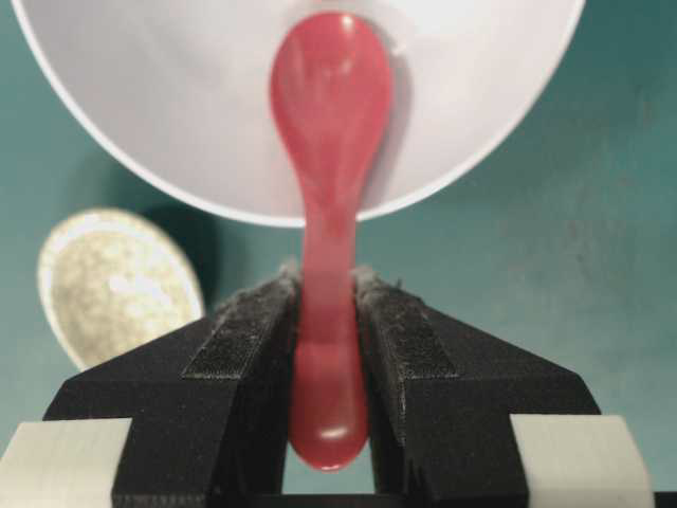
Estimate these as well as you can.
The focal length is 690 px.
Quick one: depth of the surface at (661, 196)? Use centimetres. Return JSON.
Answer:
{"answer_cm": 25.6}
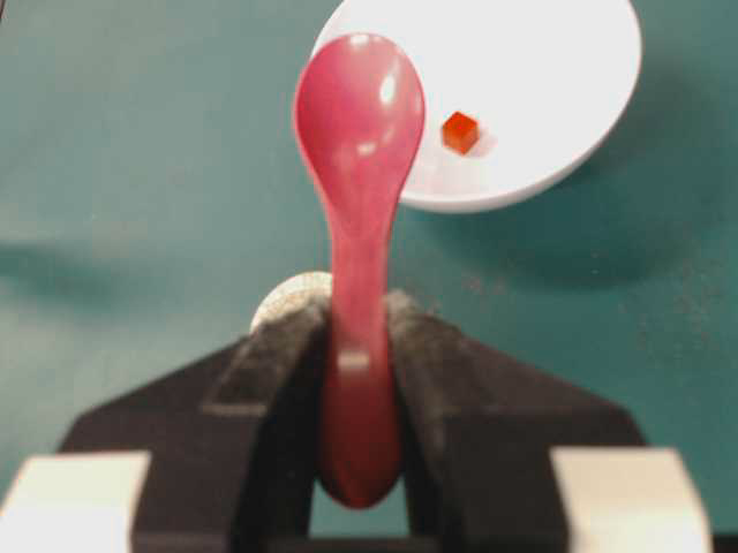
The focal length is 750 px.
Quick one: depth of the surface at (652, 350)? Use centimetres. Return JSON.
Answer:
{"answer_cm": 34.3}
